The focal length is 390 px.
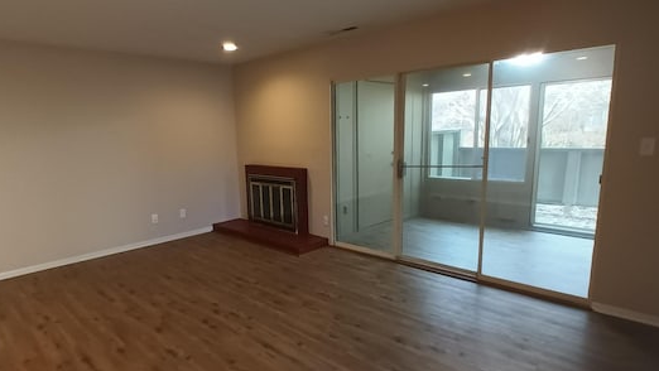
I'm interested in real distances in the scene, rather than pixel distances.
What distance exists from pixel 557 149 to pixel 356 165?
2.74 m

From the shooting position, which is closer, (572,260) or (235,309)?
(235,309)

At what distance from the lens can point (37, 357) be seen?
8.23ft

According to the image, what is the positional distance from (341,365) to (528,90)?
160 inches

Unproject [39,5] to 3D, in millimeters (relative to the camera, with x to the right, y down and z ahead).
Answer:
(-2190, -1357, 2885)

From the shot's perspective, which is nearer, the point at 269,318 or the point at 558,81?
the point at 269,318

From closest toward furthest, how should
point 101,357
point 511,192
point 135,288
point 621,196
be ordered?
point 101,357, point 621,196, point 135,288, point 511,192

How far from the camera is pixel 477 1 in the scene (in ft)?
11.1

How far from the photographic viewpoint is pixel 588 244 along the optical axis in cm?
484

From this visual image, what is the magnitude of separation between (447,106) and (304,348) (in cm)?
304

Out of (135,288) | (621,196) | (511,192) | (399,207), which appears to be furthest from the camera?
(511,192)

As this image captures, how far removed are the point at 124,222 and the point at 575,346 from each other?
15.9 ft

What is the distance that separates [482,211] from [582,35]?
5.42 ft

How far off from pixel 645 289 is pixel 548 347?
977 mm

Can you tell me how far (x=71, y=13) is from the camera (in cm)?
308

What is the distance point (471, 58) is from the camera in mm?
3599

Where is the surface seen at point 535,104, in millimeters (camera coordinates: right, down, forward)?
(2587, -1019, 5107)

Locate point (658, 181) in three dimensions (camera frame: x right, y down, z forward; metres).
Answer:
(2.31, -0.03, 2.89)

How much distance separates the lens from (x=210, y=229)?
19.0 ft

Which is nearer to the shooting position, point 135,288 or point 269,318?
point 269,318

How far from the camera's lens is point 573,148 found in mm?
5330

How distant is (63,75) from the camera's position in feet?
13.9

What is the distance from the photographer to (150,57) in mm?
4948
